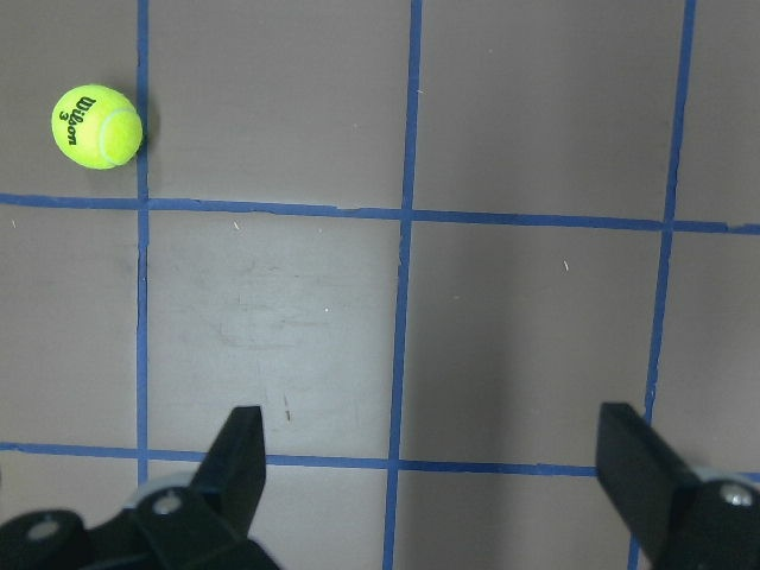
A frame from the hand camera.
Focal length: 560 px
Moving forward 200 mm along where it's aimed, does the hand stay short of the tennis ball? Yes.
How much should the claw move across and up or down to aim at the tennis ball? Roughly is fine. 249 mm left / 102 mm up.
